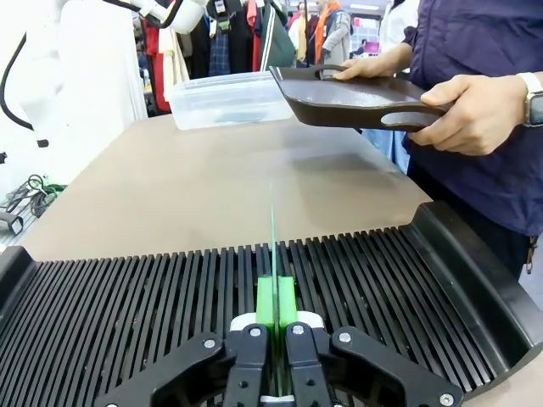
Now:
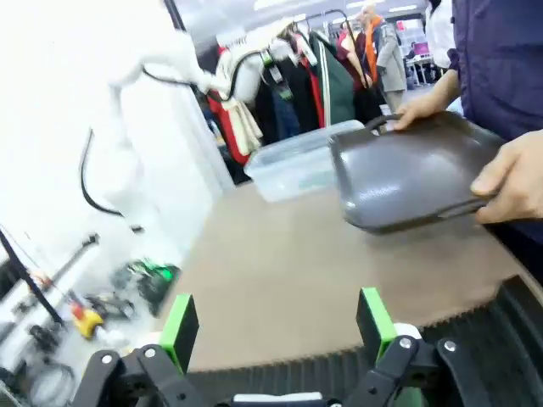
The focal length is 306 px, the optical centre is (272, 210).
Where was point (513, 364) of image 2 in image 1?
[443, 287]
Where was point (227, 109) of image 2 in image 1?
[162, 52]
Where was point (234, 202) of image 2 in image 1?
[145, 127]
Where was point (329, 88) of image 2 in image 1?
[269, 52]
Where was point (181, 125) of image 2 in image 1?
[113, 61]
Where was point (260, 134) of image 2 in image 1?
hidden
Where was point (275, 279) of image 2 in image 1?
[172, 189]
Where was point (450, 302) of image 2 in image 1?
[363, 224]
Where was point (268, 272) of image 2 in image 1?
[166, 183]
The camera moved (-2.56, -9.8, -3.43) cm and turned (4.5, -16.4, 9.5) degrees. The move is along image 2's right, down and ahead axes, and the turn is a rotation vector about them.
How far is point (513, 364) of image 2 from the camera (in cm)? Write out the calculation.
In image 1: (443, 287)
Lens distortion: too large to triangulate
Estimated depth: about 19.9 cm
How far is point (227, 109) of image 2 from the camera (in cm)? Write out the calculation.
In image 1: (162, 52)
Lens distortion: too large to triangulate
Estimated depth: about 190.6 cm
